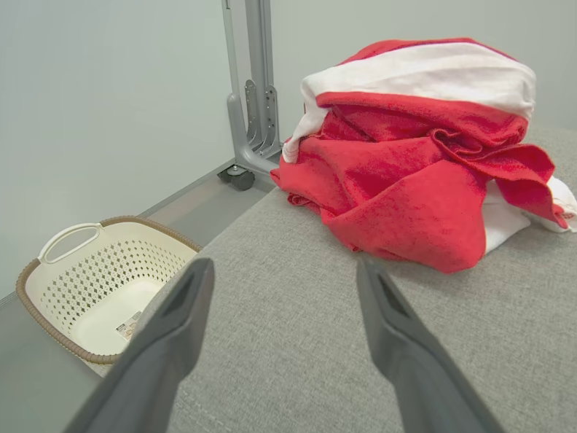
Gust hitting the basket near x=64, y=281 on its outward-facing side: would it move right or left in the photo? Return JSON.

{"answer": "right"}

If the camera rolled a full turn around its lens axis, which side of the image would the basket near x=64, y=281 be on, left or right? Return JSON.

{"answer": "left"}

